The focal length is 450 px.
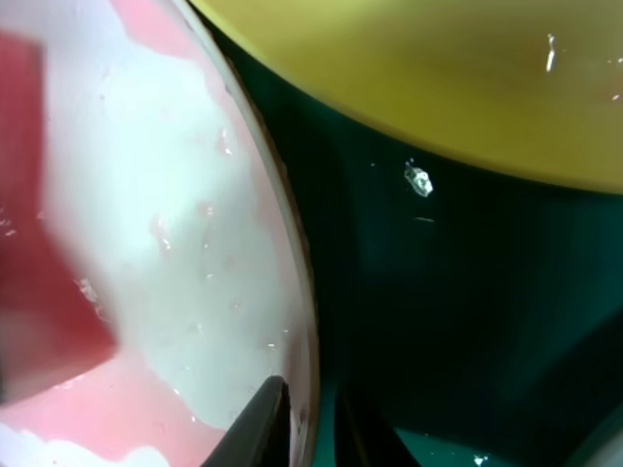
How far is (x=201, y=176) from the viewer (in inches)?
3.80

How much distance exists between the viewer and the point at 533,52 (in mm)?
72

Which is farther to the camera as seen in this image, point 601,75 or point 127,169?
point 127,169

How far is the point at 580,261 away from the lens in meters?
0.079

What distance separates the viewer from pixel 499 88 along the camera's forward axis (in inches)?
2.88

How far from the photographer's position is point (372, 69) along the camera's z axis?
0.250 ft

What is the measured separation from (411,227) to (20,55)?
100 millimetres

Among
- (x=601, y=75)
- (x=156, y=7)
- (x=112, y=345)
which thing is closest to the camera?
(x=601, y=75)

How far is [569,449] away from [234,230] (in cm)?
7.9

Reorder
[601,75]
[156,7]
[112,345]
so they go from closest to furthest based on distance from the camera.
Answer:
[601,75] < [156,7] < [112,345]

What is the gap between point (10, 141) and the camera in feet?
0.373

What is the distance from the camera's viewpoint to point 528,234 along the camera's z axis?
0.081 metres

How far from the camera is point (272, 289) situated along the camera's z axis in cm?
9.7

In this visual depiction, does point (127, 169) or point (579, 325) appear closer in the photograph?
point (579, 325)

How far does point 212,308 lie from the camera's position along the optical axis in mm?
103

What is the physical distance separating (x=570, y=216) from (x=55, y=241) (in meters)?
0.119

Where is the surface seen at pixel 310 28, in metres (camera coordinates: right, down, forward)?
(0.000, -0.036, 0.079)

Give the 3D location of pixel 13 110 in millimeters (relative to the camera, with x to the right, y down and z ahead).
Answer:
(-74, -30, 111)

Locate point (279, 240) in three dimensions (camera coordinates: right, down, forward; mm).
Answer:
(-7, 1, 94)

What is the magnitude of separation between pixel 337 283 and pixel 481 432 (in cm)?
4.2

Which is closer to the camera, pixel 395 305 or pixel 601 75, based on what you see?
pixel 601 75

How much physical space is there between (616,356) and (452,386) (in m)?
0.030
